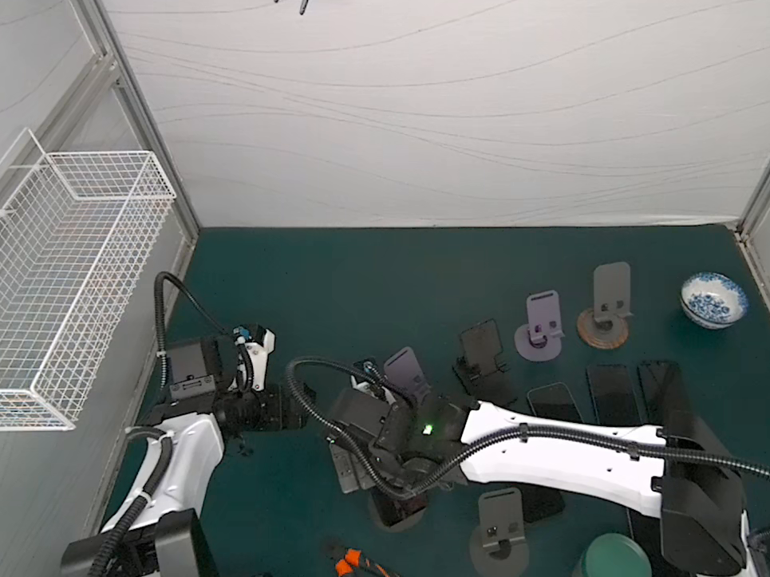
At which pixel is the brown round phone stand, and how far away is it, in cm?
(606, 326), 107.3 cm
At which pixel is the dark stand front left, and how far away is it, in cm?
(407, 523), 82.7 cm
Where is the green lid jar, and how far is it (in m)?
(614, 572), 0.713 m
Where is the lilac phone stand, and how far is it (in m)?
(539, 340), 1.023 m
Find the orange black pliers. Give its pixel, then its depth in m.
(348, 561), 0.809 m
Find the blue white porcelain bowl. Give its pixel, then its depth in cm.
(711, 300), 110.9 cm
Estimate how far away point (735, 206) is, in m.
1.245
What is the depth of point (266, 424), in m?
0.792
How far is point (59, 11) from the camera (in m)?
0.858
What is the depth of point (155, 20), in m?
0.928
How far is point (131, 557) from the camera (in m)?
0.449
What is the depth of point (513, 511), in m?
0.767
